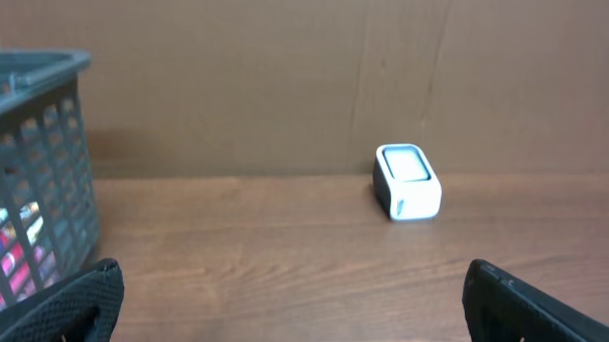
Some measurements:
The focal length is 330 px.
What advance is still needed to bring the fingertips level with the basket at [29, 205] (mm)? 181 millimeters along the approach axis.
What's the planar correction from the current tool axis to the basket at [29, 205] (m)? Move 0.239 meters left and 0.097 meters down.
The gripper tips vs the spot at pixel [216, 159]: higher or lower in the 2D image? The gripper tips are lower in the 2D image.
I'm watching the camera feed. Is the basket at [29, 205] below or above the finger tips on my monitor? The basket at [29, 205] appears above the finger tips in the photo.
